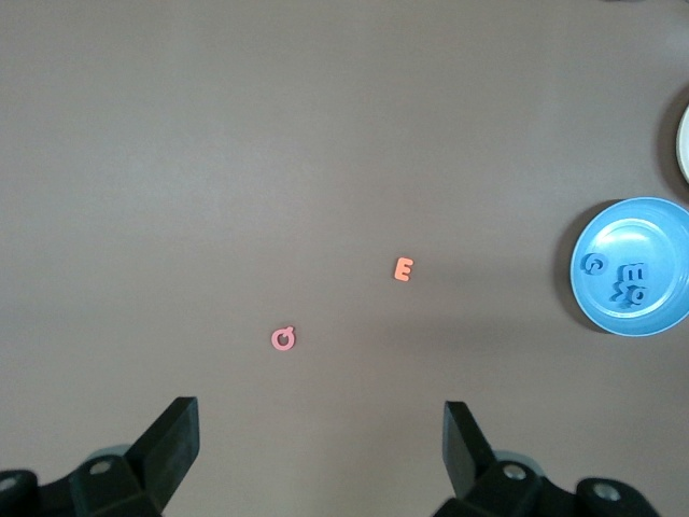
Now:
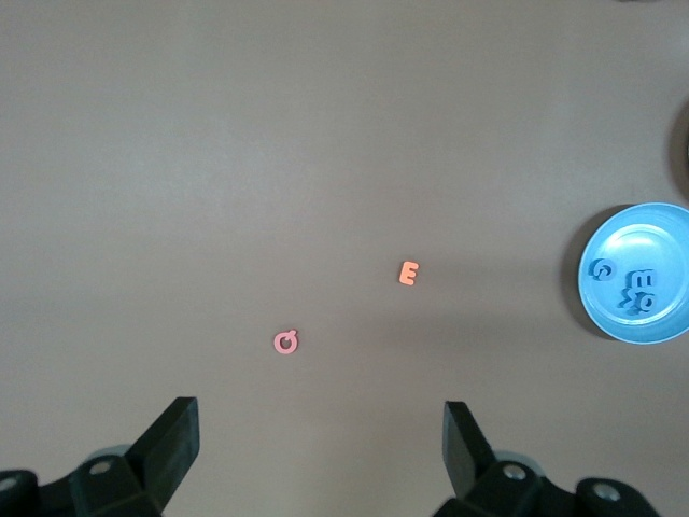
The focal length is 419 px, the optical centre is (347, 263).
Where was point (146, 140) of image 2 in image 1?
[145, 142]
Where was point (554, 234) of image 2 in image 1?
[546, 229]
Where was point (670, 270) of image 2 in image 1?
[660, 263]
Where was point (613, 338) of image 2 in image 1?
[606, 331]
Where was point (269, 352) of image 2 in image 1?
[267, 350]
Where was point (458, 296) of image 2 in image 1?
[452, 292]
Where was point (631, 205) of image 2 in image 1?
[621, 199]
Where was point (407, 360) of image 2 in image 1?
[403, 355]
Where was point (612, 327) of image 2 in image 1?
[604, 321]
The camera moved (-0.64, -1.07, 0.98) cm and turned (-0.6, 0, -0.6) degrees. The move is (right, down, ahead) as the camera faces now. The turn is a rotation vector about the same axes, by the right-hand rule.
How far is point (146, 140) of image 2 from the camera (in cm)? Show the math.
In image 1: (145, 142)
Lens distortion: small
Without the rotation = (145, 142) rotated by (0.6, 0, 0.6) degrees = (146, 135)
Parallax in y = 135 - 140 = -5 px, too small to triangulate
Estimated depth: about 57.6 cm
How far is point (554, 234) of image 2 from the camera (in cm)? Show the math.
In image 1: (546, 229)
Lens distortion: small
Without the rotation = (546, 229) rotated by (0.6, 0, 0.6) degrees = (547, 227)
Parallax in x = 547 - 554 = -7 px, too small to triangulate
Estimated depth: about 59.3 cm
